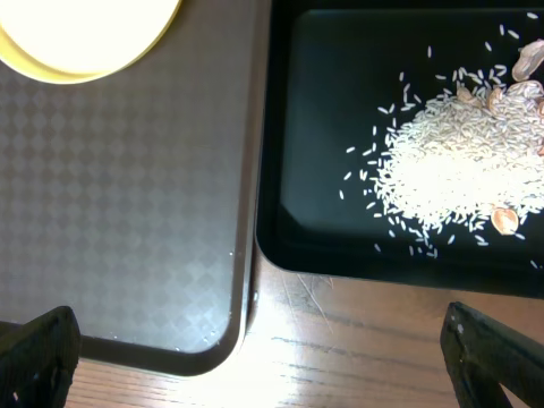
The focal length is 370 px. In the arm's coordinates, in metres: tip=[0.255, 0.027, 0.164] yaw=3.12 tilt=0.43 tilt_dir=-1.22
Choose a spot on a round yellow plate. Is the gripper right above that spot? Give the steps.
Round yellow plate: at (66, 41)
Where the gripper would land: (293, 244)
Gap right in the image ~ -0.177 m
Gap up in the image ~ 0.154 m
Image right, in the arm's axes = (cos(yaw), sin(yaw)) = (cos(3.12), sin(3.12)) = (-1.000, 0.022)
Image up, in the arm's axes = (-sin(yaw), cos(yaw)) = (-0.022, -1.000)
Move = gap right * image right + gap up * image up = -0.177 * (-1.000, 0.022) + 0.154 * (-0.022, -1.000) = (0.174, -0.158) m
New position = tip + move = (0.255, 0.027) + (0.174, -0.158) = (0.429, -0.131) m
Distance to move = sqrt(0.174**2 + (-0.158)**2) = 0.235 m
Lined up (within 0.02 m)? 0.235 >= 0.02, so no
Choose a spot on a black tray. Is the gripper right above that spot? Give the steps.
Black tray: at (345, 43)
Where the gripper would land: (293, 244)
Gap right in the image ~ 0.034 m
Gap up in the image ~ 0.142 m
Image right, in the arm's axes = (cos(yaw), sin(yaw)) = (cos(3.12), sin(3.12)) = (-1.000, 0.022)
Image up, in the arm's axes = (-sin(yaw), cos(yaw)) = (-0.022, -1.000)
Move = gap right * image right + gap up * image up = 0.034 * (-1.000, 0.022) + 0.142 * (-0.022, -1.000) = (-0.037, -0.141) m
New position = tip + move = (0.255, 0.027) + (-0.037, -0.141) = (0.218, -0.114) m
Distance to move = sqrt((-0.037)**2 + (-0.141)**2) = 0.146 m
Lined up (within 0.02 m)? 0.146 >= 0.02, so no
